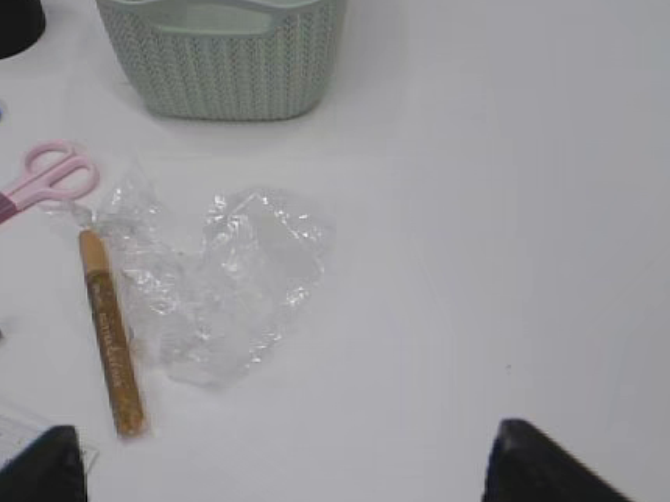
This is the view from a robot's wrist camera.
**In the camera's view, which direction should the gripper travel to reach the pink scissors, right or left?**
left

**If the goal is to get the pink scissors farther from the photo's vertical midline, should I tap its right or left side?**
right

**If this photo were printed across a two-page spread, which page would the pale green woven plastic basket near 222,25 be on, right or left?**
left

